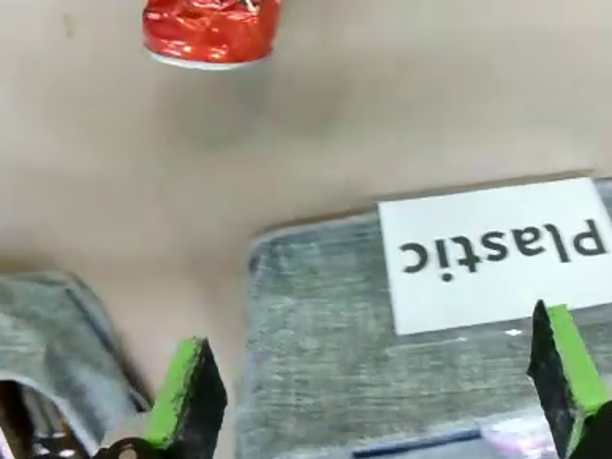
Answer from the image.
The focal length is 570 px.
What's the range from the camera to the spot at pixel <366, 271>? Measure in centimeters.
Answer: approximately 26.6 cm
Can you tell how far the spot at pixel <21, 86> is from the camera? Measure in centimeters.
Answer: approximately 25.5 cm
Could you estimate how far the spot at pixel <571, 238> is from the camera? Measure in centimeters.
Answer: approximately 24.4 cm
